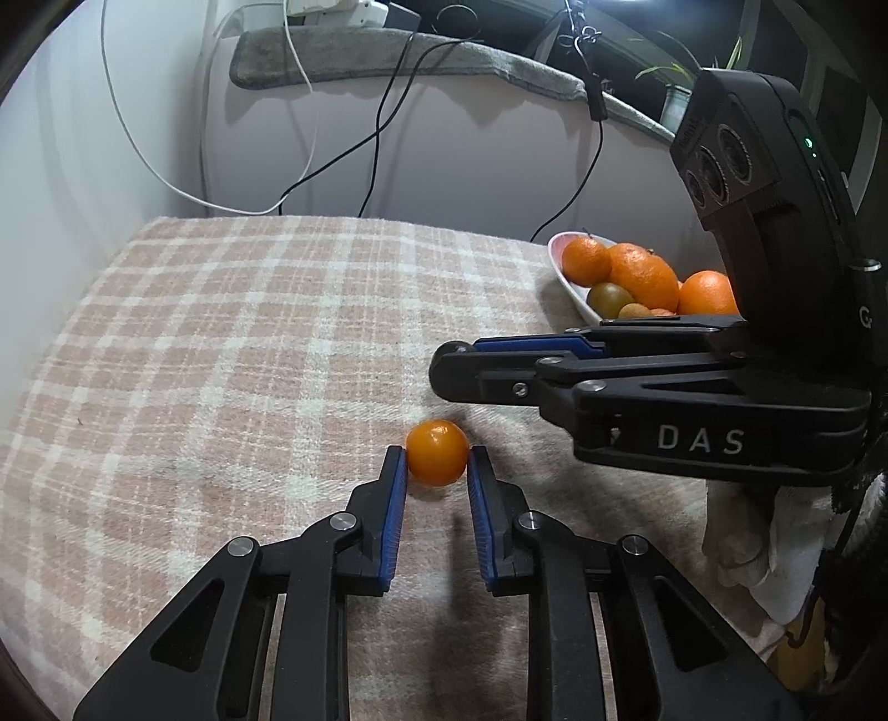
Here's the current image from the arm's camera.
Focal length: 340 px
Question: What's the distance between the small orange at [436, 446] and the cloth at [238, 371] (m)?
Answer: 0.105

Question: Judging by the image, how wide do you think the small orange at [436, 446] is (m)?
Answer: 0.021

Question: From where the camera stands, is the small orange at [436, 446] or the cloth at [238, 371] closer?
Answer: small orange

